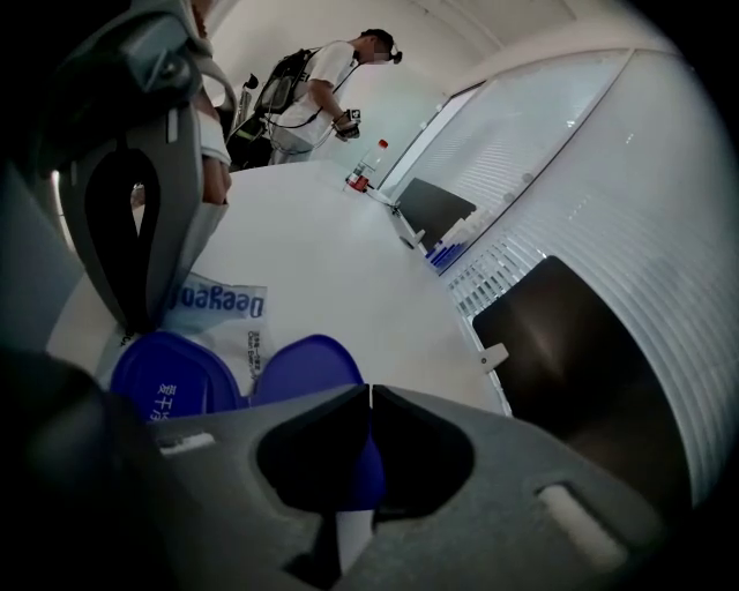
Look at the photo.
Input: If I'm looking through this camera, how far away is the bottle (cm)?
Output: 51 centimeters
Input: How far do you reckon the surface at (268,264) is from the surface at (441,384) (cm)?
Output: 24 centimeters
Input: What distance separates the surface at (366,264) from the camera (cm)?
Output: 28 centimeters
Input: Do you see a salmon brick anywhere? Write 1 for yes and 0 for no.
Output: 0
